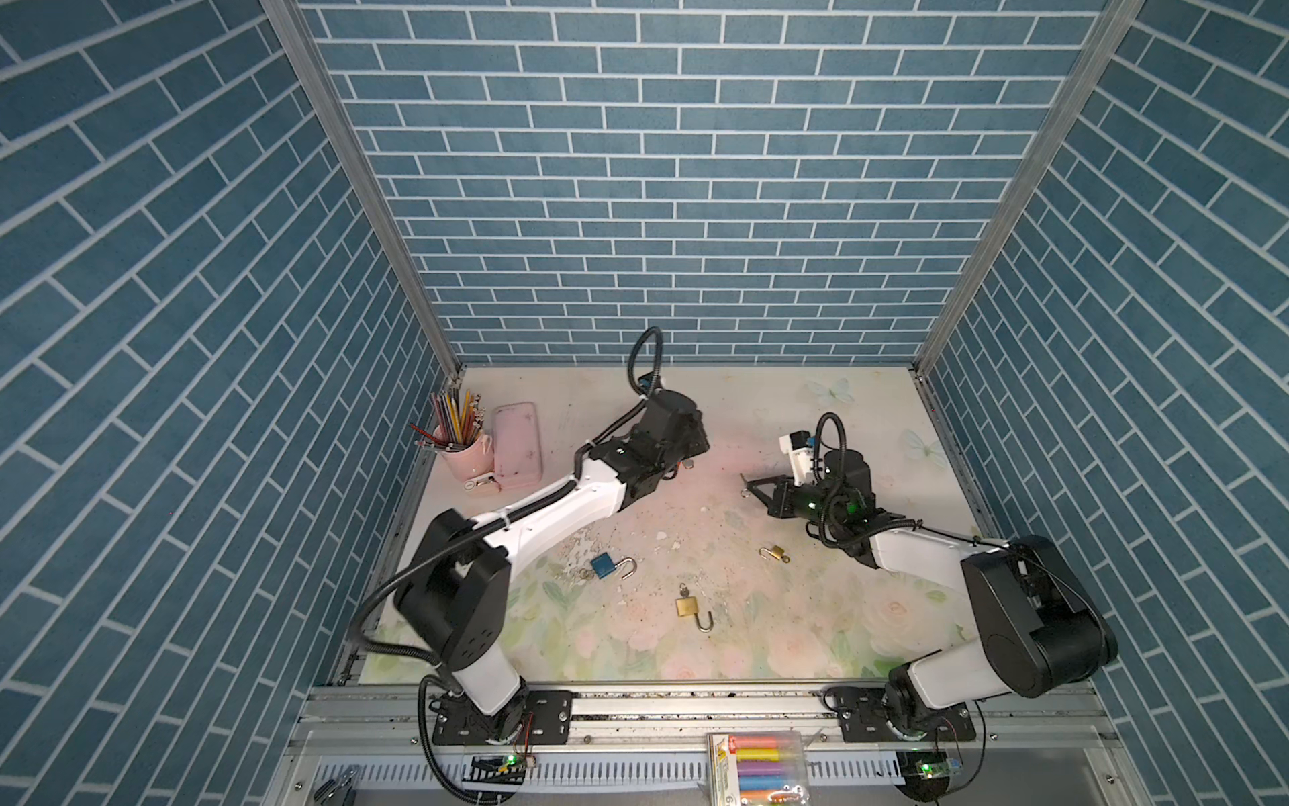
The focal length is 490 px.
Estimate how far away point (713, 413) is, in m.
1.151
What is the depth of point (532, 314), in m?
1.149
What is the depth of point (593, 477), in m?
0.581
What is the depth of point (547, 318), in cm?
116.9
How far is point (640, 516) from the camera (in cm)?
97.7
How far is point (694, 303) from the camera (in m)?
1.122
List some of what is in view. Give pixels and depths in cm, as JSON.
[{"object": "blue padlock", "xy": [603, 565], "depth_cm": 89.4}, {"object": "pink pencil cup", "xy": [475, 460], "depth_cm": 98.5}, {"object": "pink pencil case", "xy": [515, 424], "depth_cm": 110.0}, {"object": "small brass padlock", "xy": [775, 551], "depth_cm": 92.6}, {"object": "coloured pencils bundle", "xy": [458, 421], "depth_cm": 97.1}]
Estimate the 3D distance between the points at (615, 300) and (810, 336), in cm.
48.1
